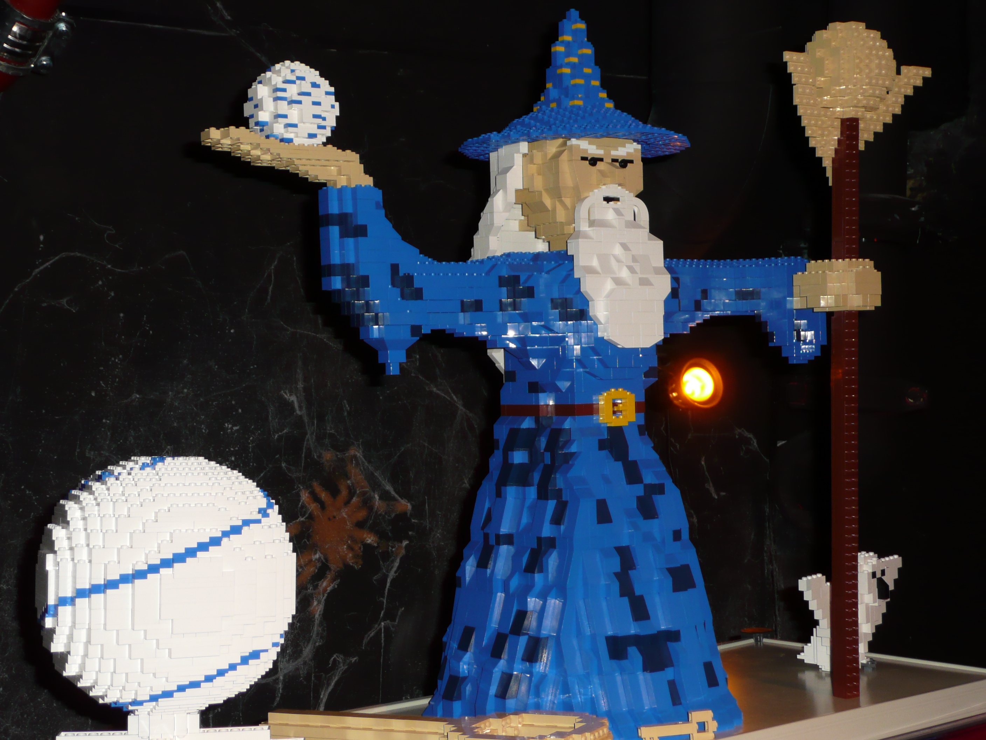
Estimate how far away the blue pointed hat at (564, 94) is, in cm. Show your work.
Opposite edges: (462, 145), (690, 144)
Actual size ≈ 19.3 cm
Apparent size = sqrt((690 - 462)^2 + (145 - 144)^2) = 228 px
Focal length ≈ 1650 px
Depth = focal length * actual size / apparent size = 1650 * 19.3 / 228 = 139.7 cm
